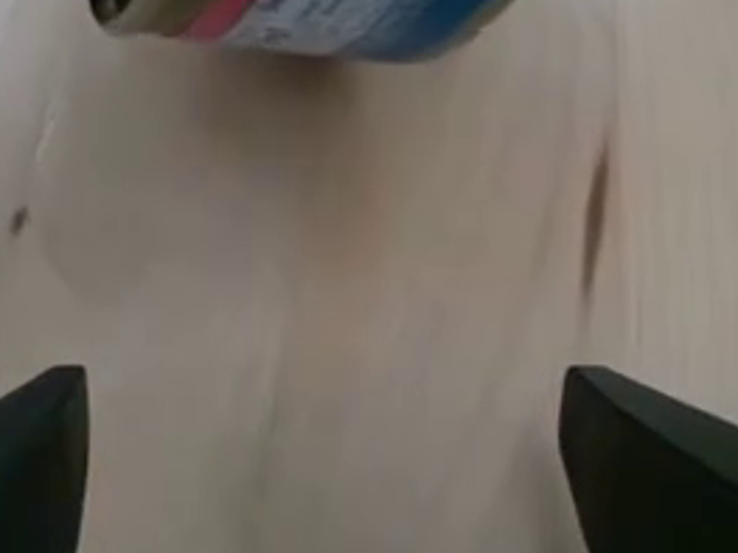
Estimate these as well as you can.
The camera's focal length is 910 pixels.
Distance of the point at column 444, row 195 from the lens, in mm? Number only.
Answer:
141
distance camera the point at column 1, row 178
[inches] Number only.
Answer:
5.7
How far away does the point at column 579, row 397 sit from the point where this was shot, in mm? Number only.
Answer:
114
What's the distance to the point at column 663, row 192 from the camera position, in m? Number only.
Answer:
0.140
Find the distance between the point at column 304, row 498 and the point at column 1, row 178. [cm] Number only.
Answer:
7.4
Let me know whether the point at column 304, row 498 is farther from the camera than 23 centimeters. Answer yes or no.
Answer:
No.
